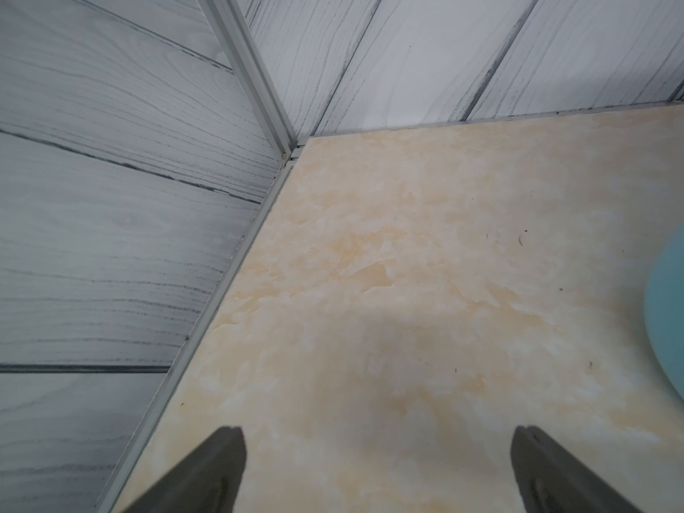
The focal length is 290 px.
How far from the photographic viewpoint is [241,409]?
21.1 centimetres

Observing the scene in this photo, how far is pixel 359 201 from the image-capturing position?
321 millimetres

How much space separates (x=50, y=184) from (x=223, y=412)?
20.6cm

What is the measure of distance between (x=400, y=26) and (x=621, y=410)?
38.4cm

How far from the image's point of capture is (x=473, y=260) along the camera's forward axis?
0.762 feet

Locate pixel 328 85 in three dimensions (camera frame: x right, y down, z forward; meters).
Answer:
(-0.015, -0.219, 0.407)

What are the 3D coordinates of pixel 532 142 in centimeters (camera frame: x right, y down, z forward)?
(20.4, -11.4, 29.3)

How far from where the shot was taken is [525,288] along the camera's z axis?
8.00 inches

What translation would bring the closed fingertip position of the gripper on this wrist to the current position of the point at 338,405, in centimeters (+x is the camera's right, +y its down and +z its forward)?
(-1.0, 4.1, 10.0)

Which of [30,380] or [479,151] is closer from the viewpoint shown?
[30,380]

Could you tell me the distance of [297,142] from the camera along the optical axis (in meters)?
0.469

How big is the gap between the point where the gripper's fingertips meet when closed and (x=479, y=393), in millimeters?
116

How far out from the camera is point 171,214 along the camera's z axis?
316 millimetres

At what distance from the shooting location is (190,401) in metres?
0.226

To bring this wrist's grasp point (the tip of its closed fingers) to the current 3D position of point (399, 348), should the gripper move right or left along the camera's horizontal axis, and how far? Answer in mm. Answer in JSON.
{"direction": "right", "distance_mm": 34}

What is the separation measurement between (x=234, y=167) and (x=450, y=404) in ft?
1.154

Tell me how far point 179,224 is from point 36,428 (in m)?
0.184

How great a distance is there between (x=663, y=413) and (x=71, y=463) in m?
0.402

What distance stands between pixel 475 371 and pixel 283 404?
135mm

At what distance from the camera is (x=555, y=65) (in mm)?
302

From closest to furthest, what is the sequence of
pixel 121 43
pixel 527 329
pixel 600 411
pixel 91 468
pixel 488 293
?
pixel 600 411, pixel 527 329, pixel 488 293, pixel 91 468, pixel 121 43

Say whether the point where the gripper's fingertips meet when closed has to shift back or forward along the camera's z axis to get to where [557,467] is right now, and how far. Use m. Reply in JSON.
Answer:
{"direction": "back", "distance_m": 0.028}

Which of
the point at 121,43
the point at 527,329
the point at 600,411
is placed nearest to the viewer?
the point at 600,411

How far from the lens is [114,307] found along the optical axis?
0.268 m

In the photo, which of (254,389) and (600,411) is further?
(254,389)

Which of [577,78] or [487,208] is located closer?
[487,208]

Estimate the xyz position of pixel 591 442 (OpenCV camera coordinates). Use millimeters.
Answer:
(138, 96, 142)
